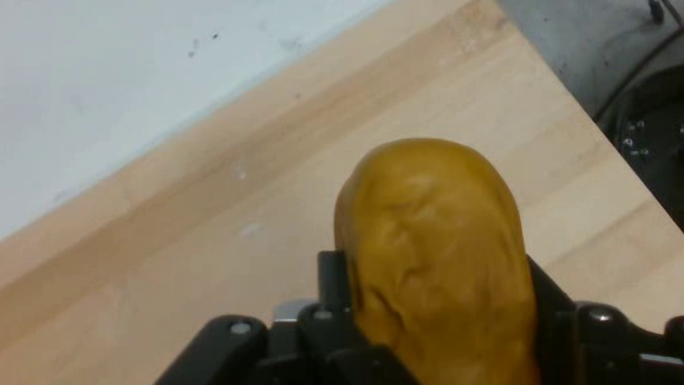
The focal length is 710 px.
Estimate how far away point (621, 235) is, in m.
0.303
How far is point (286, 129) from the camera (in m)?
0.333
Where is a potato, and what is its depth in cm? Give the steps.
Pixel: (437, 261)
Edges: (351, 291), (527, 258)
Span in the image = √((527 − 351)² + (291 − 258)²) = 179 px
Physical span ≈ 3.9 cm
Distance from the camera = focal length × physical span ÷ span in the image = 710 × 3.9 ÷ 179 = 15.5 cm
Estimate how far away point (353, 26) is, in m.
0.342
